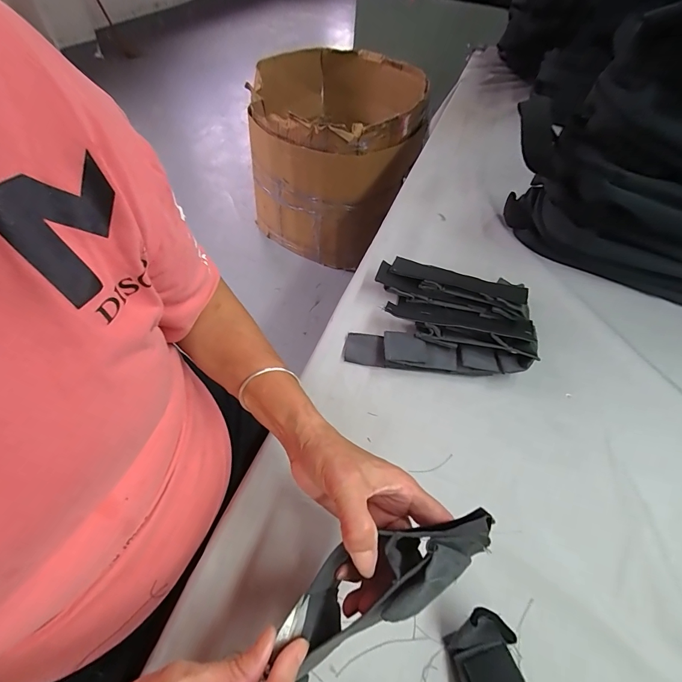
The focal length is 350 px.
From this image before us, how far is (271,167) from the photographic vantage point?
1.449 metres

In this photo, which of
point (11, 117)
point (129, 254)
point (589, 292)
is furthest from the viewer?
point (589, 292)

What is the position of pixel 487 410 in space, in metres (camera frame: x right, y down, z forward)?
(0.174, 0.083, 0.422)

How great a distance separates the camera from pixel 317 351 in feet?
1.508

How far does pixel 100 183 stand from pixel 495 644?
41.2 centimetres

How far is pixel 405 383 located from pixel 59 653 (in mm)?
387

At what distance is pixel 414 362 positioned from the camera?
442 mm

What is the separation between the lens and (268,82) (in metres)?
1.460

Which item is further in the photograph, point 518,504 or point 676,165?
point 676,165

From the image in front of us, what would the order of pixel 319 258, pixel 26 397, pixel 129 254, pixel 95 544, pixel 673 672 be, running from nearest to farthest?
1. pixel 26 397
2. pixel 129 254
3. pixel 95 544
4. pixel 673 672
5. pixel 319 258

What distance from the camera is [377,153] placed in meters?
1.326

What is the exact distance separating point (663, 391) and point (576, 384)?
0.111 meters

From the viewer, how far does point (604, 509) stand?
361 millimetres

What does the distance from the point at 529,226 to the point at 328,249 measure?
3.729 ft

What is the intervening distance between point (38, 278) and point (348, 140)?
130.6 centimetres

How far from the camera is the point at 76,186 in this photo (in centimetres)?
17.4

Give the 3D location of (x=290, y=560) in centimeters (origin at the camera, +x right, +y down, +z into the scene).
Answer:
(-4.6, 19.9, 32.1)

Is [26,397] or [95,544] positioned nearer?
[26,397]

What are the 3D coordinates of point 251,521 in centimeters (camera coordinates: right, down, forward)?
(-8.8, 17.7, 34.9)

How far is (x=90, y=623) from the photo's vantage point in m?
0.273

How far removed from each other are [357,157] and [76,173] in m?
1.301

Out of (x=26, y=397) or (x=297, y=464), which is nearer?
(x=26, y=397)

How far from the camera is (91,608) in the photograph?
269 mm
